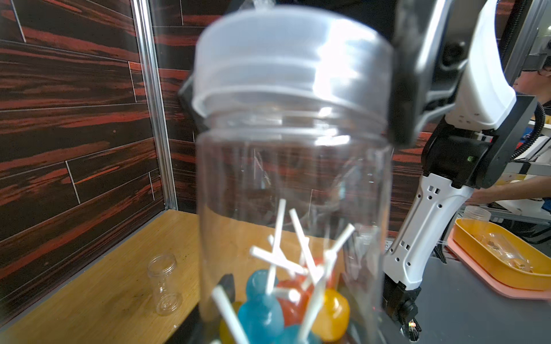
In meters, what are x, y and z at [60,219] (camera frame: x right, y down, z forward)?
(-0.526, 0.099, 0.457)

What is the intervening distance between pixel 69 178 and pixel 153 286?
1.089 ft

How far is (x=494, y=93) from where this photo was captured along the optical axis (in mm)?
238

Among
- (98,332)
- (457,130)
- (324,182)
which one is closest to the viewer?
(324,182)

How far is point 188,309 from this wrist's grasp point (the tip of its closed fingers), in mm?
462

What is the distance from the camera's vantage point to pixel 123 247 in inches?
22.57

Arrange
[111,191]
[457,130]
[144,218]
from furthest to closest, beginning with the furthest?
[144,218], [111,191], [457,130]

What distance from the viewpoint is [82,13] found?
0.467 meters

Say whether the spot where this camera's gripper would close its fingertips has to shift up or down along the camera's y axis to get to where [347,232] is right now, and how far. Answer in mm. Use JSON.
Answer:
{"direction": "up", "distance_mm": 32}

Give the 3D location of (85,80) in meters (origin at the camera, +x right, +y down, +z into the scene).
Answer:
(-0.493, -0.220, 0.482)

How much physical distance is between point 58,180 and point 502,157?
84.8 centimetres

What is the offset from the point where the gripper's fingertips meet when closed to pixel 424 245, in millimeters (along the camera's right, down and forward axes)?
(239, 62, 231)

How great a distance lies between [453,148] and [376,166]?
331mm

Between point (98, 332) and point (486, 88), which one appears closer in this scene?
point (486, 88)

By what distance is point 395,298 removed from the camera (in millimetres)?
352

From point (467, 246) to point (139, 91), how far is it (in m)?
1.167

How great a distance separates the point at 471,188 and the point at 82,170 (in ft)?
2.705

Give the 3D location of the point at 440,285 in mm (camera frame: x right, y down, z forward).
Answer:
(436, 288, 533)

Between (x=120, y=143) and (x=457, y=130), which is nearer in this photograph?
(x=457, y=130)

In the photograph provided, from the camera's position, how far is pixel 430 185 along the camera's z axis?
0.323m

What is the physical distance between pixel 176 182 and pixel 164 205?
0.100 m

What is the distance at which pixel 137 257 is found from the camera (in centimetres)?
54.7

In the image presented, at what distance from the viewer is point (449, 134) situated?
1.002 ft

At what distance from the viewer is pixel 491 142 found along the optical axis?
10.76 inches

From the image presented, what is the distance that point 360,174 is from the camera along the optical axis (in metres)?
0.063

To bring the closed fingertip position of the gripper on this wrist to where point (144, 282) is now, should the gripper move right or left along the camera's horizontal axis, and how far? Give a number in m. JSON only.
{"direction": "left", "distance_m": 0.344}

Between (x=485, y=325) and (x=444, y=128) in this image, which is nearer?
(x=444, y=128)
